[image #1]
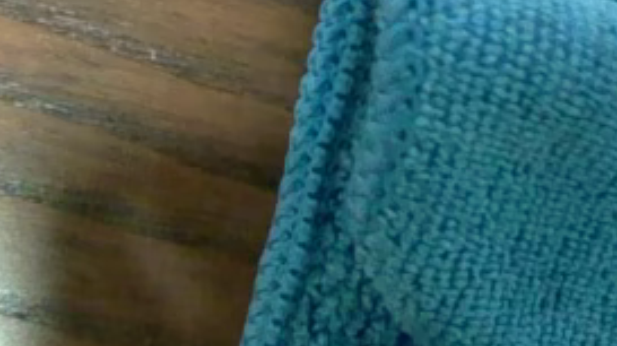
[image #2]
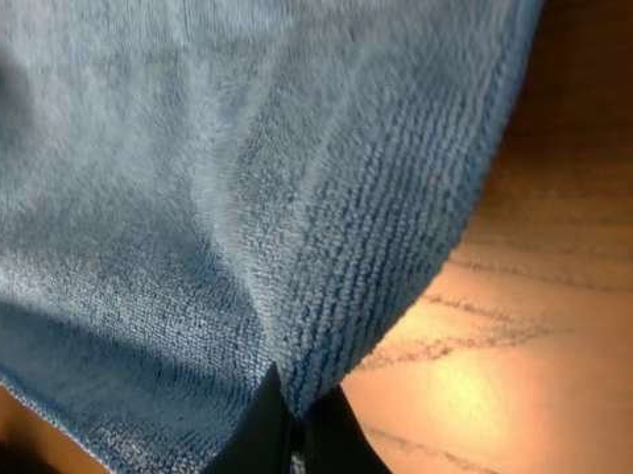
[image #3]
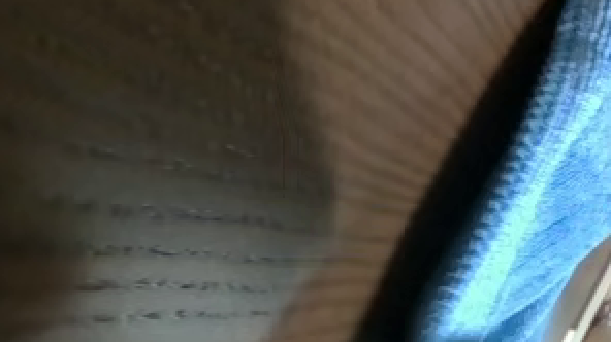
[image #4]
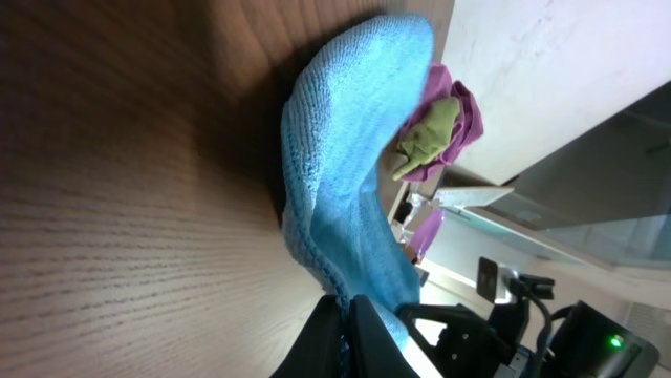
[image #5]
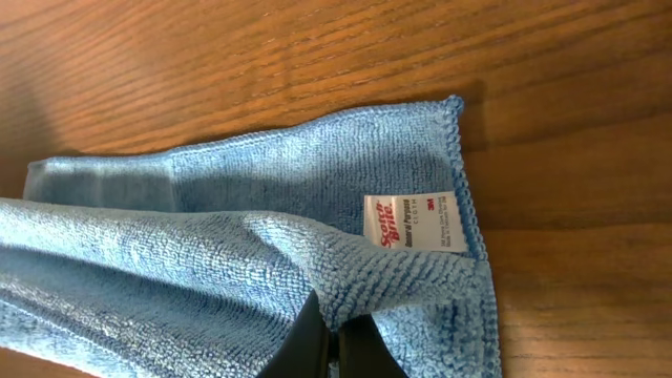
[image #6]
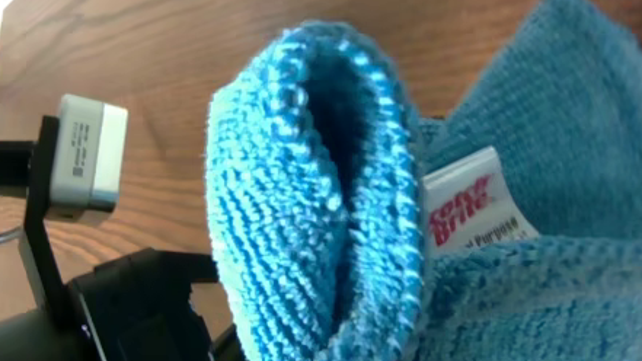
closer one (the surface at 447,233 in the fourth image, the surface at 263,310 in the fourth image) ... The surface at 263,310 in the fourth image.
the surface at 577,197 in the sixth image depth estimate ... 147 millimetres.
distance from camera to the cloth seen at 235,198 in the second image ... 141 millimetres.
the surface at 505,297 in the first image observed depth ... 89 millimetres.
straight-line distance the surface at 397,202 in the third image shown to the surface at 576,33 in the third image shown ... 60 millimetres.
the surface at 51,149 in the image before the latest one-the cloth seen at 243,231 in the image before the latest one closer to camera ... The cloth seen at 243,231 in the image before the latest one.
